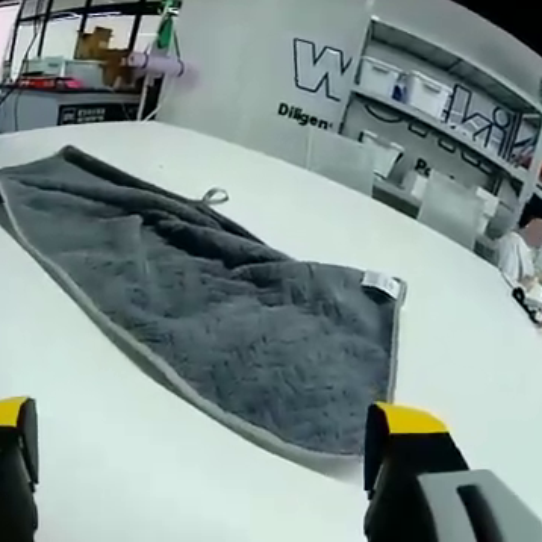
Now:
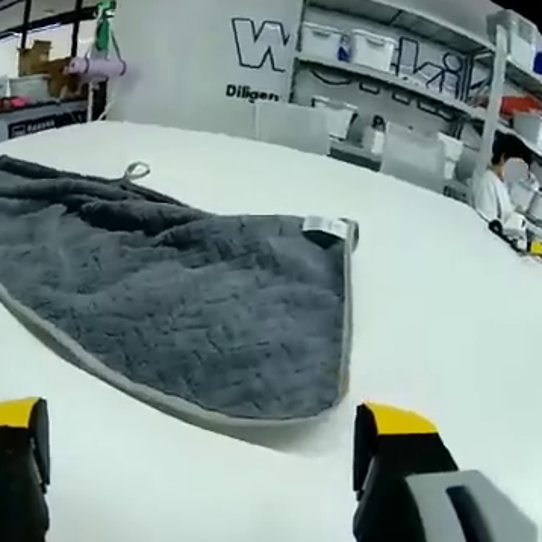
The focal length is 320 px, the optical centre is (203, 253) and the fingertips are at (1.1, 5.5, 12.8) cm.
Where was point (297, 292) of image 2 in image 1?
[355, 344]
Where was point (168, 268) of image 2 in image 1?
[249, 304]
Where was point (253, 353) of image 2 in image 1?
[322, 395]
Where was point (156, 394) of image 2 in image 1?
[244, 424]
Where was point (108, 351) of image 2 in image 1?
[200, 380]
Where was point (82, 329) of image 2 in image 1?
[178, 356]
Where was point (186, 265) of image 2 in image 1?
[264, 303]
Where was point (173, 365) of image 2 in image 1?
[258, 399]
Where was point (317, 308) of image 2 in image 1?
[370, 360]
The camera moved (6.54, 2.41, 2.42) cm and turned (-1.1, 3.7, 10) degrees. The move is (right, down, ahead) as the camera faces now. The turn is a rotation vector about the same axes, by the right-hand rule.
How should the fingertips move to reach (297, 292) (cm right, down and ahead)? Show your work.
In image 1: (355, 344)
Lens distortion: too large to triangulate
Depth by eye ~ 28.2 cm
Right of the camera ~ 8.6 cm
Down from the camera ~ 3.6 cm
From the fingertips = (right, down, depth) - fingertips = (8.6, 3.6, 28.2) - (1.1, 5.5, 12.8) = (7.5, -1.9, 15.4) cm
If I closed now, would that point be between the fingertips? no
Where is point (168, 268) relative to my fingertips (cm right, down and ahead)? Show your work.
In image 1: (249, 304)
Lens distortion: small
Corrected for the turn = (249, 304) rotated by (1.1, -3.7, -10) degrees = (236, 290)
Shift in x = 236 - 168 = 68 px
Pixels from centre = 236 - 203 = 33 px
Depth = (focal length * move right - pixels from centre * move ahead) / shift = (320 * 6.54 - 33 * 2.42) / 68 = (2092.8 - 79.86) / 68 = 2012.94 / 68 = 29.6 cm
Right of the camera = (x - centre x) * depth / focal length = (168 - 203) * 29.6 / 320 = -3.2 cm
Down from the camera = (y - centre y) * depth / focal length = (268 - 253) * 29.6 / 320 = 1.4 cm
From the fingertips = (right, down, depth) - fingertips = (-3.2, 1.4, 29.6) - (1.1, 5.5, 12.8) = (-4.3, -4.1, 16.8) cm
If I closed now, would that point be between the fingertips? no
